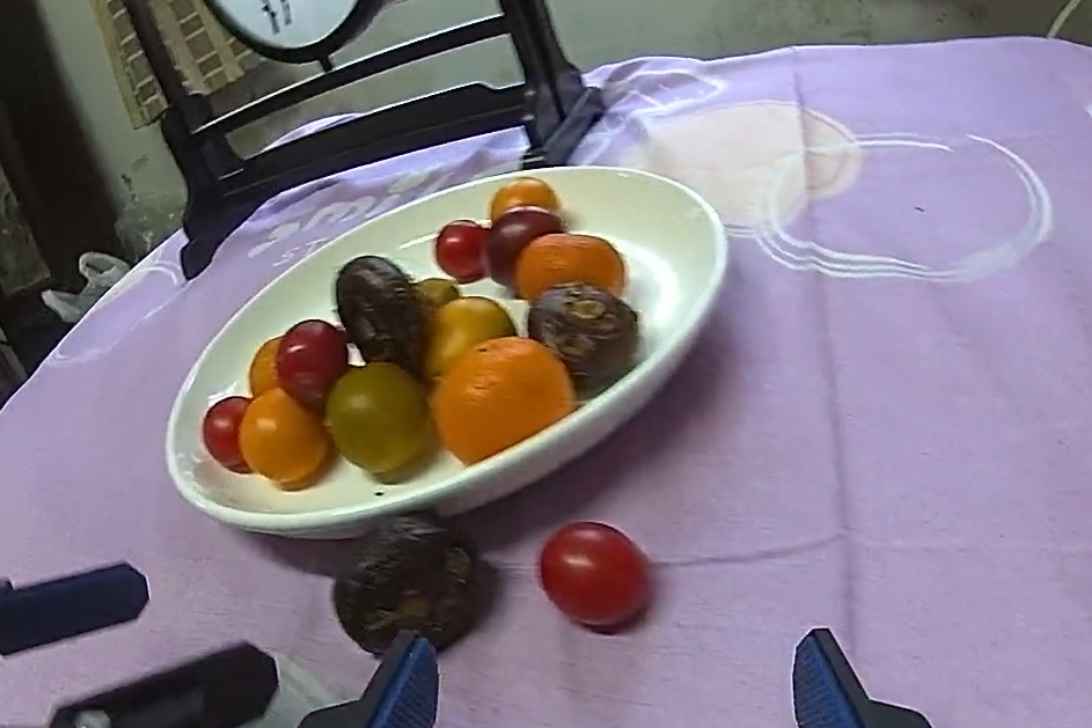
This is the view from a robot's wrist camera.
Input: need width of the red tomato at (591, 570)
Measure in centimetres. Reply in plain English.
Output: I'd estimate 3.1 cm.
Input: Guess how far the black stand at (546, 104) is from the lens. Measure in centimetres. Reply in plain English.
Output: The depth is 43.3 cm.
